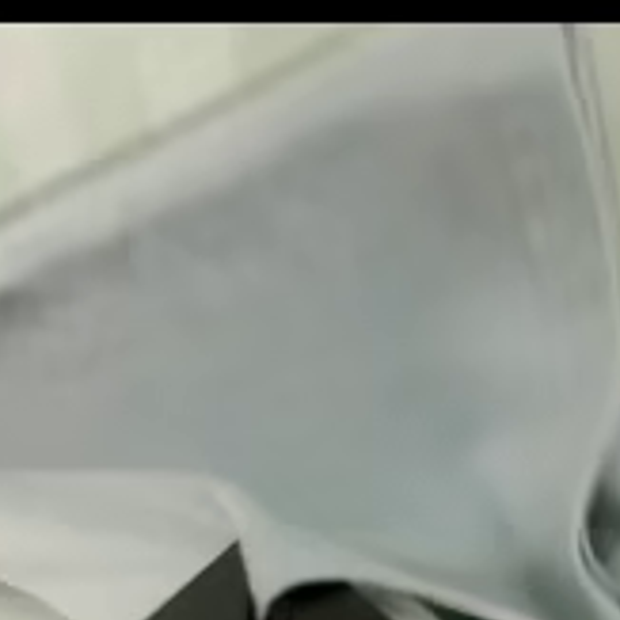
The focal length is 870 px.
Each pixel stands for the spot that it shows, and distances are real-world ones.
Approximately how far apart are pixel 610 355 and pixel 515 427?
34 mm

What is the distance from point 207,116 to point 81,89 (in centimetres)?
6.1

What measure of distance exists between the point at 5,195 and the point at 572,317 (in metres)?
0.226

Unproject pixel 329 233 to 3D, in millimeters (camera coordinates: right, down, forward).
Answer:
(5, -22, 261)

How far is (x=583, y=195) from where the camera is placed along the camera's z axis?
8.73 inches

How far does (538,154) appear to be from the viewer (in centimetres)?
22.5

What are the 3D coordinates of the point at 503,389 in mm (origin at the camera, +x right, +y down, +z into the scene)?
(53, 22, 244)

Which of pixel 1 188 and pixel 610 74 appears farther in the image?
pixel 1 188

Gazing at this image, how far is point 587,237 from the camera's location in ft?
0.734

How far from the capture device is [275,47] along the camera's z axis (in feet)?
0.846

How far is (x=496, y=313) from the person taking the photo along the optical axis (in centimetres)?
24.1

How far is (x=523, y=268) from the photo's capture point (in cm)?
23.6

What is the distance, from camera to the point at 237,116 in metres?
0.270

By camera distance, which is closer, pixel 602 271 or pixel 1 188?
pixel 602 271

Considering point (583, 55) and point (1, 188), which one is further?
point (1, 188)

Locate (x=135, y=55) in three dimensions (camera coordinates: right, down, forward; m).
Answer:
(-0.058, -0.083, 0.292)

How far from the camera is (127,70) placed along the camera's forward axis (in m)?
0.296

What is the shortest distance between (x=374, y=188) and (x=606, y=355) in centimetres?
7.7

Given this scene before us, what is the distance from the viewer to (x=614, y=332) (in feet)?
0.730

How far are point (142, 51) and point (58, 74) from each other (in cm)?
4.4
